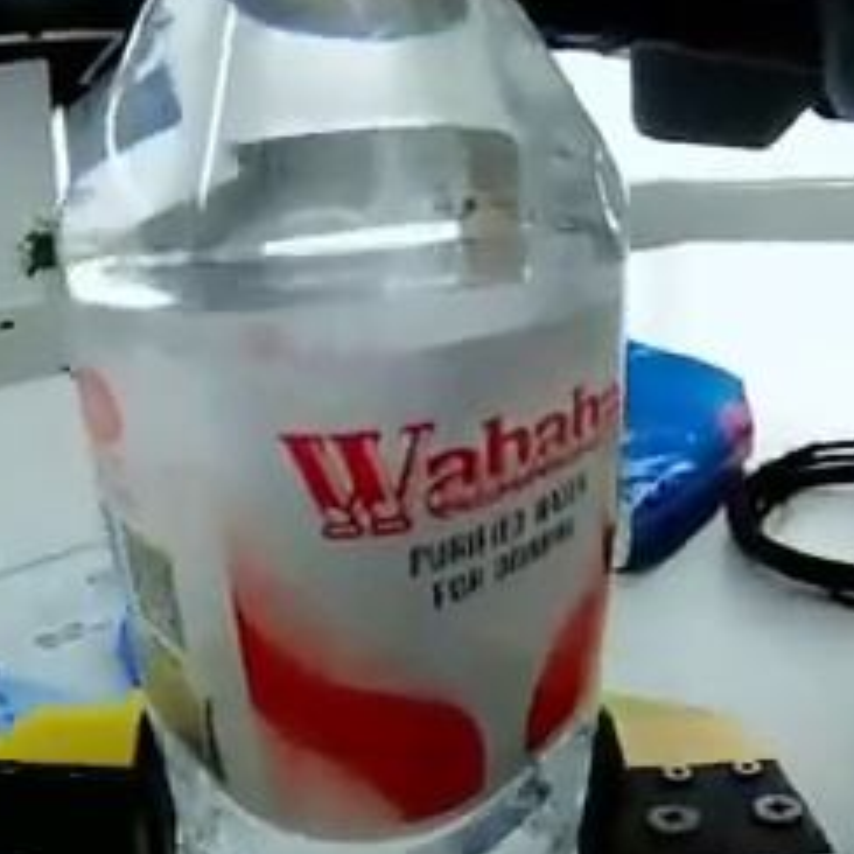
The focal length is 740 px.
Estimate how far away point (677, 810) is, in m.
0.07
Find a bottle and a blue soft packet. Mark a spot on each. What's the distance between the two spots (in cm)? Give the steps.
Bottle: pixel (341, 243), depth ≈ 6.1 cm
Blue soft packet: pixel (691, 425), depth ≈ 28.4 cm
Gap across the image ≈ 12.9 cm
Depth gap = 28.4 - 6.1 = 22.3 cm
Straight-line distance = √(gap across the image² + depth gap²) = √(12.9² + 22.3²) = 25.8 cm
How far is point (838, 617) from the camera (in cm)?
19.4
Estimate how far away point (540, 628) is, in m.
0.07
